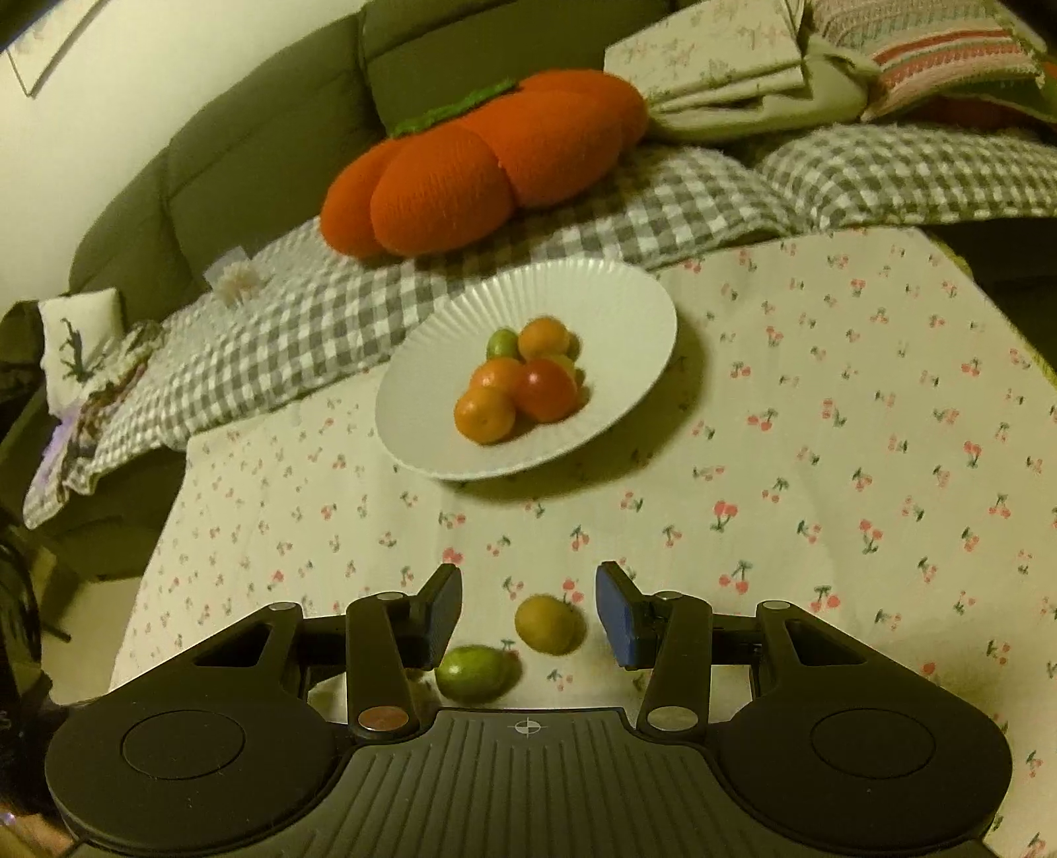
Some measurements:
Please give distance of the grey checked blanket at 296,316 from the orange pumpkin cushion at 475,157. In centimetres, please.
Around 25.1 centimetres.
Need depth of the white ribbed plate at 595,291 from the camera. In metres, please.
The white ribbed plate at 595,291 sits about 0.346 metres away.
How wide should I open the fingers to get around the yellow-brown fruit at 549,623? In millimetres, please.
roughly 31 millimetres
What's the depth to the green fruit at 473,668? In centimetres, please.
The green fruit at 473,668 sits about 20.7 centimetres away.
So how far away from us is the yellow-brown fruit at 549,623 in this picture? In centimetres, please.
It's roughly 21.4 centimetres from the lens.
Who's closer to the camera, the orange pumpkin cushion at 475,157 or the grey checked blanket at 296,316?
Looks like the orange pumpkin cushion.
